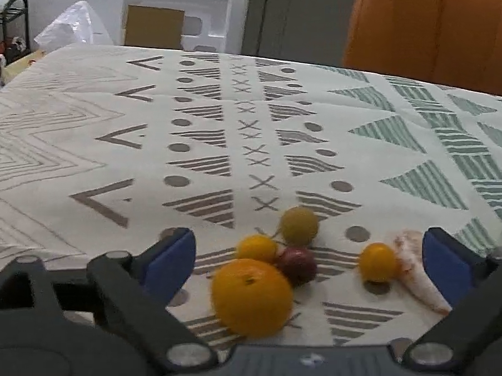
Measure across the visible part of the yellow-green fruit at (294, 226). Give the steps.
Real size ≈ 2.5 cm
Edge pixels: (279, 226), (318, 226)
Size in the image = 318 − 279 = 39 px
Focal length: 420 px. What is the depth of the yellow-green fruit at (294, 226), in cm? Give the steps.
Depth = focal length × real size ÷ size in the image = 420 × 2.5 ÷ 39 = 26.9 cm
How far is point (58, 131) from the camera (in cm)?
30.9
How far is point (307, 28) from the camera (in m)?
1.732
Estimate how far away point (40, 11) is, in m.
1.472
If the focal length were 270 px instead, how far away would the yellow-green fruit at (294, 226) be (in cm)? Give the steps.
Depth = focal length × real size ÷ size in the image = 270 × 2.5 ÷ 39 = 17.3 cm
